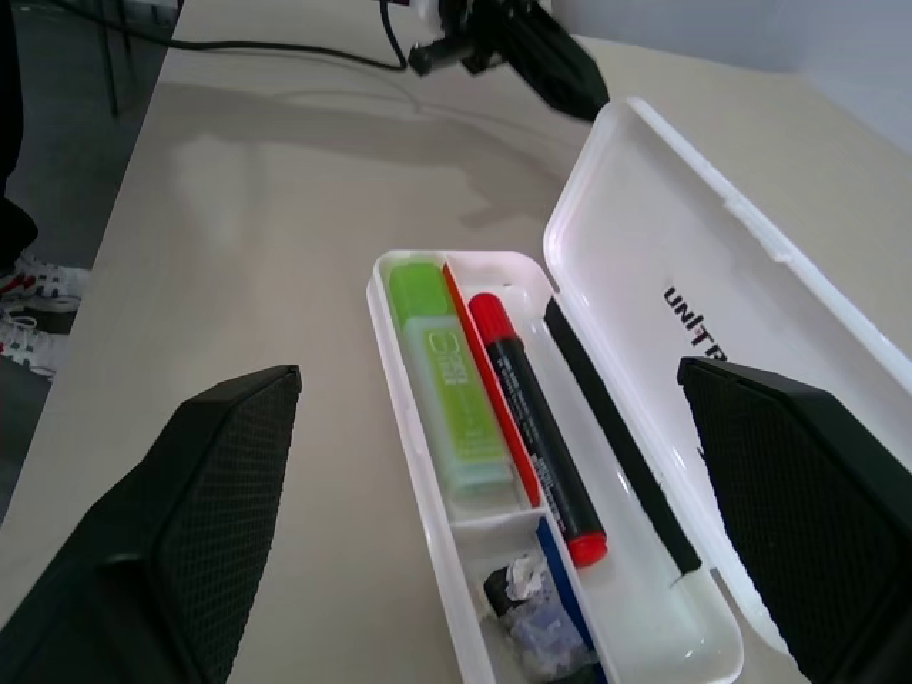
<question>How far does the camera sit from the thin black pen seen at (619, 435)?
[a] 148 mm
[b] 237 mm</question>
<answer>[b]</answer>
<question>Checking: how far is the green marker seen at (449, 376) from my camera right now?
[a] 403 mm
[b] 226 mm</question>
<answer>[b]</answer>
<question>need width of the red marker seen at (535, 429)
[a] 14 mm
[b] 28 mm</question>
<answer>[a]</answer>
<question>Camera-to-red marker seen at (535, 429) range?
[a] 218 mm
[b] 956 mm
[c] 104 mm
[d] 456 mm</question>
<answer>[a]</answer>
